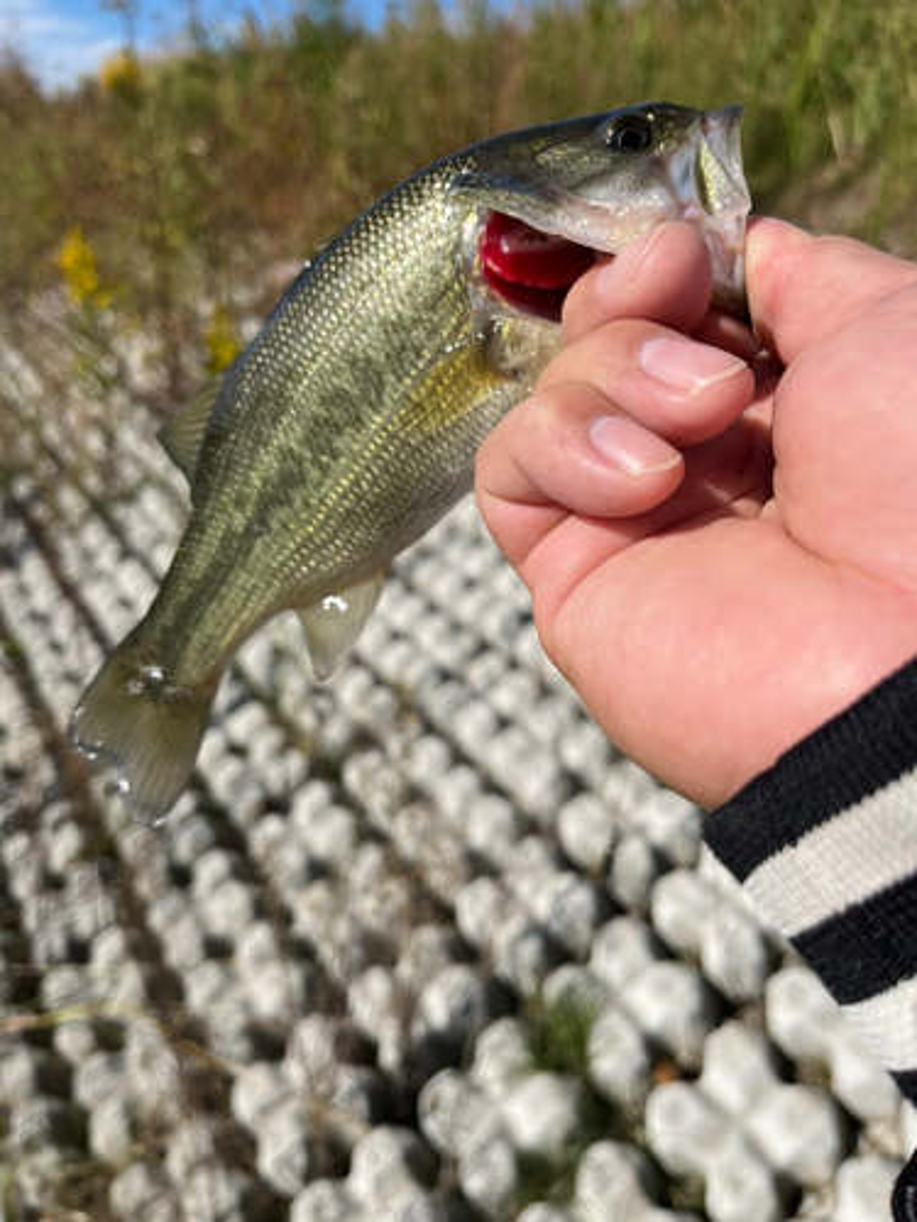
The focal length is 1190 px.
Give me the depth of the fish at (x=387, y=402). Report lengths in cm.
24.7 centimetres

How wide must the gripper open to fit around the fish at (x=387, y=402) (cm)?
5.4 centimetres

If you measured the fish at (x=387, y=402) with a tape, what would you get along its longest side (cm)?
18.0 centimetres

